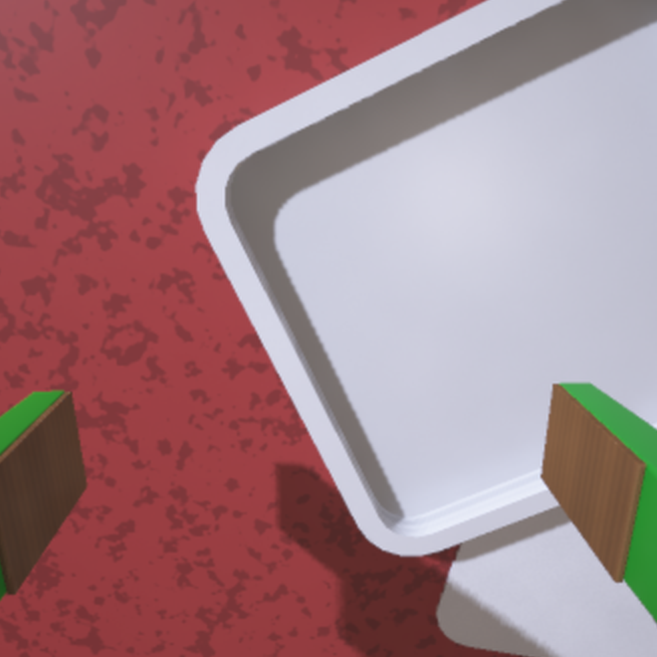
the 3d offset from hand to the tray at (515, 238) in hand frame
Right 1.7 inches; up 1.2 inches; forward 1.2 inches
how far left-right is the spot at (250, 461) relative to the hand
Left 0.6 inches
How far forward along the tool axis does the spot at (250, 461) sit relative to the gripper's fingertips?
1.3 inches
